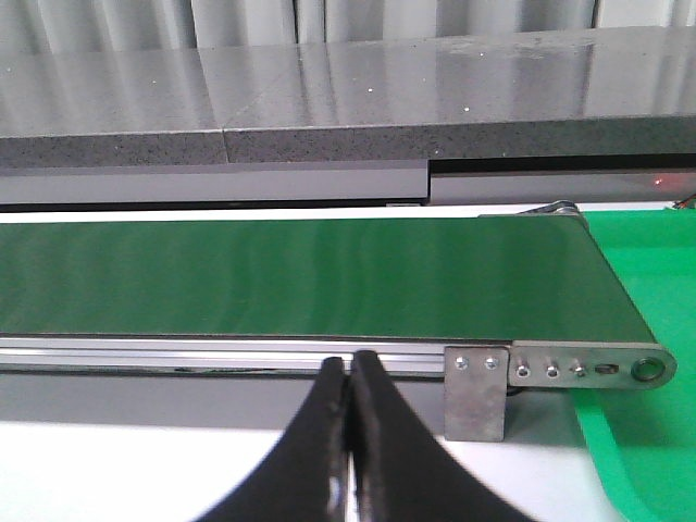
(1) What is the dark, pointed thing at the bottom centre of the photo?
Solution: It looks like the gripper of the robot or hand-held device, with its two fingers together.
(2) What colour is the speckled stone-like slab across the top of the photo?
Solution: The slab is grey.
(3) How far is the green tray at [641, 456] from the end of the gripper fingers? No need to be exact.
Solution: 25 centimetres
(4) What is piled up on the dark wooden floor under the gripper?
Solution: The surface under it is white, with nothing piled on it.
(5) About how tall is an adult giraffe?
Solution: An adult giraffe is usually about 4.3 to 5.5 metres tall.
